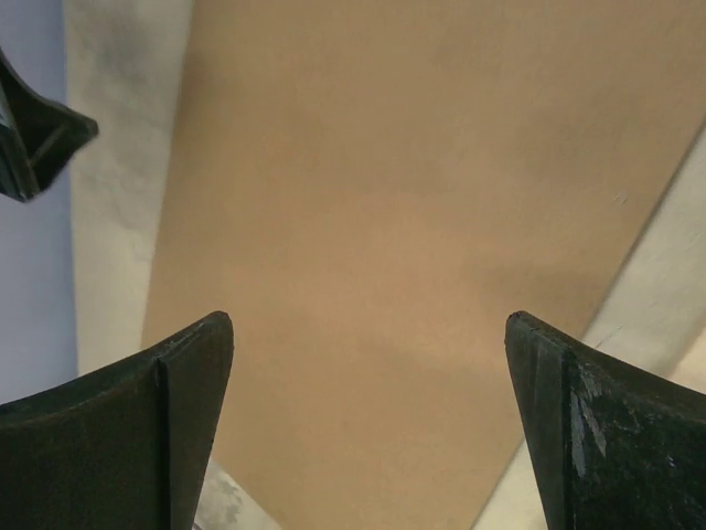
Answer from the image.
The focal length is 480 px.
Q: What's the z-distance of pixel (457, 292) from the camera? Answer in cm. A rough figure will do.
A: roughly 25 centimetres
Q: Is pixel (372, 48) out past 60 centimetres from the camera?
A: no
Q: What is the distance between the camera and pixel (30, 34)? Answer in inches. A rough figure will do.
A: roughly 18 inches
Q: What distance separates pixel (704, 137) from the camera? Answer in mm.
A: roughly 177 millimetres
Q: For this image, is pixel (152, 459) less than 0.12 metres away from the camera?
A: yes
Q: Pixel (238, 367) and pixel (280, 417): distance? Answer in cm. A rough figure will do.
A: roughly 5 centimetres
